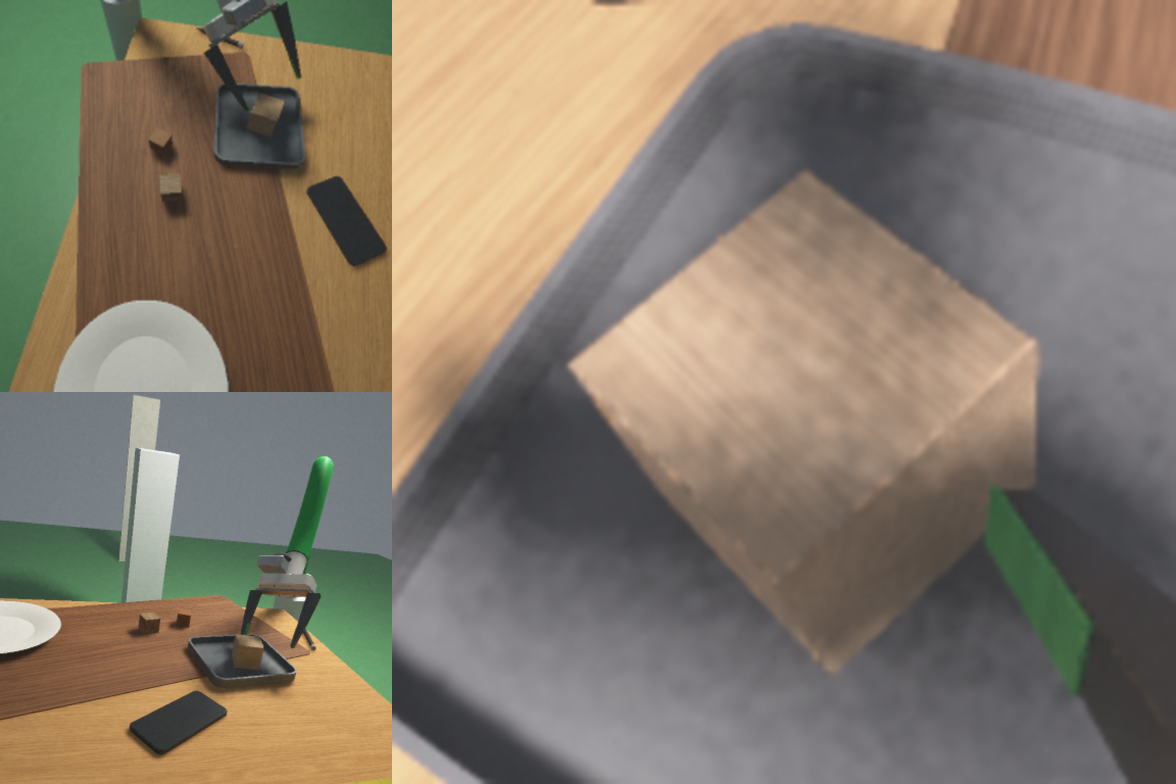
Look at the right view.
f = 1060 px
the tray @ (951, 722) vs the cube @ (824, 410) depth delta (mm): 23
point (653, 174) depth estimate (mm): 224
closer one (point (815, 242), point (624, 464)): point (815, 242)
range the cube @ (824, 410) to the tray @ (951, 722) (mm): 60
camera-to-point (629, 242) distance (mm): 226
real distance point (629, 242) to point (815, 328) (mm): 87
